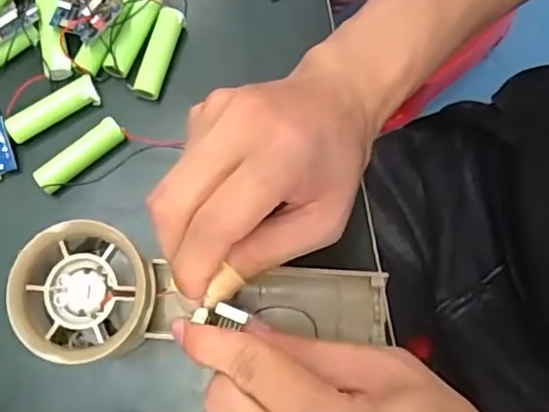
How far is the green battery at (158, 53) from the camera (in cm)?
32.9
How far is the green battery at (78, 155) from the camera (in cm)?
31.4
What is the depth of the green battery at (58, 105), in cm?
32.1
